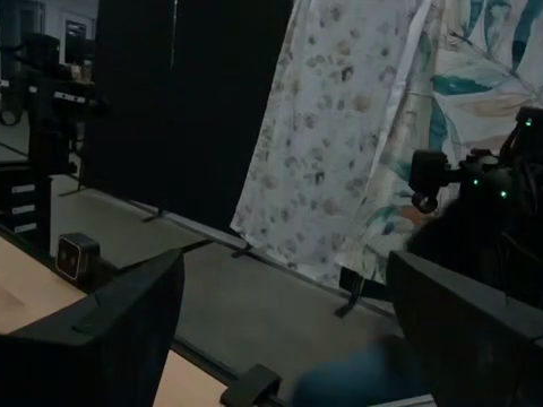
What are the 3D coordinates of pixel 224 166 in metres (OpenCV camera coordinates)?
(-0.326, -0.253, 2.523)

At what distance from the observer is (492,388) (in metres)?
0.07

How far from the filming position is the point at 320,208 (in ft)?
7.18

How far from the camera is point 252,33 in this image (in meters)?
2.29

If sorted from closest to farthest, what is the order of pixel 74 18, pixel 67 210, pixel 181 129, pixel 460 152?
1. pixel 460 152
2. pixel 181 129
3. pixel 67 210
4. pixel 74 18

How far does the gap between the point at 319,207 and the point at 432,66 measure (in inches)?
36.99

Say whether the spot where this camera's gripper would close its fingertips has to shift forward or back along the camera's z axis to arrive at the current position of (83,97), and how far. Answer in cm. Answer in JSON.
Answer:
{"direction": "forward", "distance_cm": 67.1}

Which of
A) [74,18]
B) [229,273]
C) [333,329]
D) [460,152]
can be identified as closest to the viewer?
[460,152]

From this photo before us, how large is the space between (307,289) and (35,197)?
5.967 feet

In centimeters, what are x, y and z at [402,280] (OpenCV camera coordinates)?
(3.5, 2.1, 10.0)

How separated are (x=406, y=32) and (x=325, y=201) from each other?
0.97 meters

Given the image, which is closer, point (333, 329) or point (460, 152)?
point (460, 152)

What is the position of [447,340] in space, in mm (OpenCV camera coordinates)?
(39, 30, 81)

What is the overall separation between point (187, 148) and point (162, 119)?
304 millimetres

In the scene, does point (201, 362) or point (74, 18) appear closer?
point (201, 362)

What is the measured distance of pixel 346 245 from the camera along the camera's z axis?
2108 millimetres

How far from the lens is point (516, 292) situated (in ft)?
1.31

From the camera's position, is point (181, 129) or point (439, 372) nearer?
point (439, 372)

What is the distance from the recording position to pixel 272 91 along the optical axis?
7.298ft

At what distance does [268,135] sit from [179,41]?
0.97 meters

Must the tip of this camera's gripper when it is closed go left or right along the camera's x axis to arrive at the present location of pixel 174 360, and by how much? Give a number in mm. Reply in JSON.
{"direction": "left", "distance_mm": 99}

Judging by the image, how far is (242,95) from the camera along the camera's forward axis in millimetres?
2380

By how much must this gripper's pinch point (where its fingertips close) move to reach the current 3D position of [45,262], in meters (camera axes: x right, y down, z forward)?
(-0.298, 0.057, 0.350)

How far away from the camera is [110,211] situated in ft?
9.80

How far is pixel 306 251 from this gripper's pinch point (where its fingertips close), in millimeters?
2194

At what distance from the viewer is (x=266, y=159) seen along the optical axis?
2.31 m

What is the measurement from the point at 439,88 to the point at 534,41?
411 millimetres
